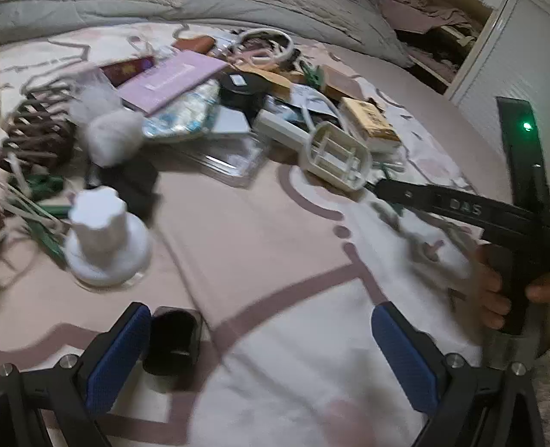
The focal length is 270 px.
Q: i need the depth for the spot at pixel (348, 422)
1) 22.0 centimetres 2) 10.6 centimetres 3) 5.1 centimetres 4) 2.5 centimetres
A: 2
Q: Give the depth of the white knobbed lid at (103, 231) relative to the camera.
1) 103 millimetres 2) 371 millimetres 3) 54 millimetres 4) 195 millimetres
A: 1
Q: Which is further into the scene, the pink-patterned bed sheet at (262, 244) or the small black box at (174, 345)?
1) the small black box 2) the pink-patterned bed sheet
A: 2
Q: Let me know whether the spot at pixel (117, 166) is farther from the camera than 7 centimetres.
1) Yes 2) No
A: 1
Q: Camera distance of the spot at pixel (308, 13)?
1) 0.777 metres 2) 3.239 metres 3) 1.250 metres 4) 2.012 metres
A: 1
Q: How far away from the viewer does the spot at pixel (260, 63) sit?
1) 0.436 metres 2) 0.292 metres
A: 2
